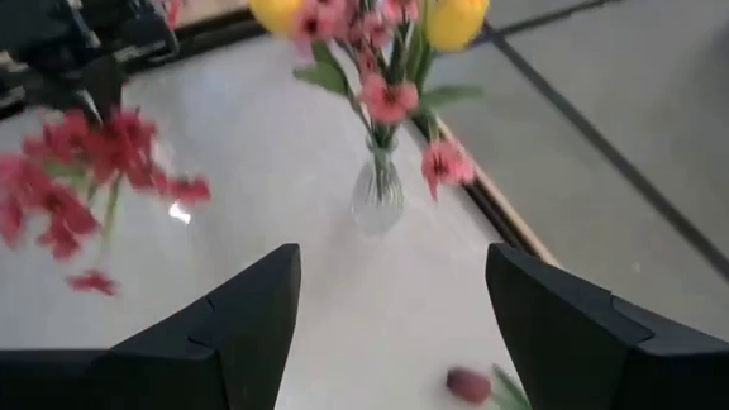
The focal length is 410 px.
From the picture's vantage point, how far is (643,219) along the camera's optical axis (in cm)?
155.5

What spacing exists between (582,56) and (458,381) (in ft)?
6.765

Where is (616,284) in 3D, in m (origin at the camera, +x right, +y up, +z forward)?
(0.880, -0.275, 1.425)

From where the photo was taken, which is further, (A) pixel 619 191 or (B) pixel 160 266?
(A) pixel 619 191

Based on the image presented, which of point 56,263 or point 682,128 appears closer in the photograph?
point 56,263

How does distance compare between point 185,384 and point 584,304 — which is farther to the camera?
point 584,304

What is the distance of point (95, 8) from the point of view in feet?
1.118

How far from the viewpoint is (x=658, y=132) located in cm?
177.0

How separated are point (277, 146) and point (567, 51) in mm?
1932

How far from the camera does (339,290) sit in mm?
507

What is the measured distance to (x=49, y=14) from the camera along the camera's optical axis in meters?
0.304

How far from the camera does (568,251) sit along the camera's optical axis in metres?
1.481

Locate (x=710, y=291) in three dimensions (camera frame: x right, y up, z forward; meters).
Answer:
(1.206, -0.302, 1.420)

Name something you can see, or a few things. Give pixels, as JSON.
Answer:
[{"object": "blossoms", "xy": [79, 173]}]

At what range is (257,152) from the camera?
615 mm

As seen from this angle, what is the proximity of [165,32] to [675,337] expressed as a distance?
419 millimetres

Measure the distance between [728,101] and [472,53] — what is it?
119.1 cm

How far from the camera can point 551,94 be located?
6.128 ft
